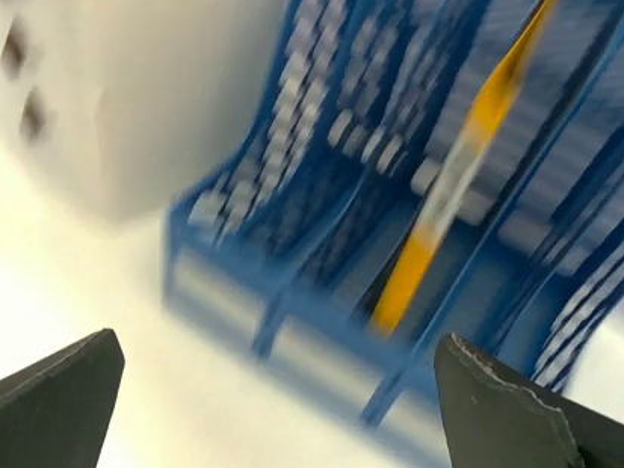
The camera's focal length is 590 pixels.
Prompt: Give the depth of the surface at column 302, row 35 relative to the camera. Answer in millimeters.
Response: The depth is 487 mm.

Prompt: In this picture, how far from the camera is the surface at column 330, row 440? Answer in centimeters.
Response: About 44.5 cm from the camera.

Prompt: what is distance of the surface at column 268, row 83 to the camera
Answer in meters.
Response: The depth is 0.493 m.

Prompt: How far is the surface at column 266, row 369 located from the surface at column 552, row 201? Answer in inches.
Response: approx 10.9 in

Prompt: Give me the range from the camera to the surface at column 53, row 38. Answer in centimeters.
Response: It's roughly 45.4 cm from the lens.

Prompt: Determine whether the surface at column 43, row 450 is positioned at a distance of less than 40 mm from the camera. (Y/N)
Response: N

